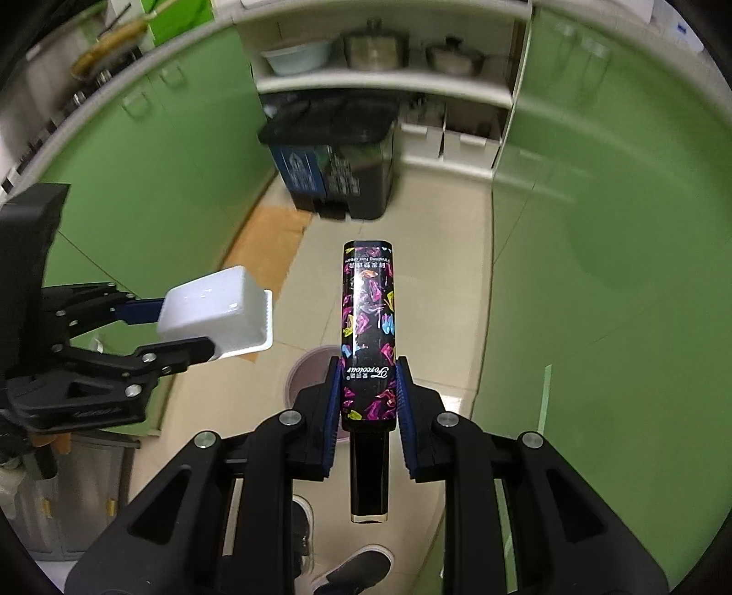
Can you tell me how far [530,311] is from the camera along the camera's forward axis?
0.450 m

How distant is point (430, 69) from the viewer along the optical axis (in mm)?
757

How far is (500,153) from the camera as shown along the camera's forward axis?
2.743 ft

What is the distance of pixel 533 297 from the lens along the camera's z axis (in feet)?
1.462

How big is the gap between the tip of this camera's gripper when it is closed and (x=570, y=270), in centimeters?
34.4

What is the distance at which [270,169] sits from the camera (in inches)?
43.38

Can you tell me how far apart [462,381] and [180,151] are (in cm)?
104.2

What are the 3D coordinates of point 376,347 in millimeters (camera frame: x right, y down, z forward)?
(4, 20, 112)

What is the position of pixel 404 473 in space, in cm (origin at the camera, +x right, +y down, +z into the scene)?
(10.0, 46.1, 62.6)

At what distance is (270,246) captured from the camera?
3.227 feet

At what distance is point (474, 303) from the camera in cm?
82.3

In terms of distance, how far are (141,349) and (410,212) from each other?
0.989 meters

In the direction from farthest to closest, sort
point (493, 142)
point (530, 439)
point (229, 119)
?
point (493, 142) → point (229, 119) → point (530, 439)

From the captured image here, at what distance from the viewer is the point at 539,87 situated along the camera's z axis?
16.48 inches

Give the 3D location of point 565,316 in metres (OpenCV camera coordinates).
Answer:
(0.267, 0.028, 0.308)

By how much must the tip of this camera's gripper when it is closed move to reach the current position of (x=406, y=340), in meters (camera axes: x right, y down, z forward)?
(0.116, 0.089, 0.663)

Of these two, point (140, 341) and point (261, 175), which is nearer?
point (140, 341)

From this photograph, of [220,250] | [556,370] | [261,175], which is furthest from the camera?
[261,175]

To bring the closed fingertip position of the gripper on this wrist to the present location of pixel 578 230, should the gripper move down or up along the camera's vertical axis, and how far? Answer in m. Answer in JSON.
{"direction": "up", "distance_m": 0.125}

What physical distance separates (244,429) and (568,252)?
88.0 centimetres

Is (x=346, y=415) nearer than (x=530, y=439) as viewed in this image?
No

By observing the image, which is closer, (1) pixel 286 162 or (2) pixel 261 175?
(1) pixel 286 162

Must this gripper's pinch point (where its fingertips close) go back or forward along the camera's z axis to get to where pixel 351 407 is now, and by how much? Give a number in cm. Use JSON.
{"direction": "back", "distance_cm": 2.6}

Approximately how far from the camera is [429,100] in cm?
95.1

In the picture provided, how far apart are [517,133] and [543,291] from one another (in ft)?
1.796

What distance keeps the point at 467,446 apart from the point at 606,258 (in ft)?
0.973

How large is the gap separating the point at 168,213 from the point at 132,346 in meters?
0.396
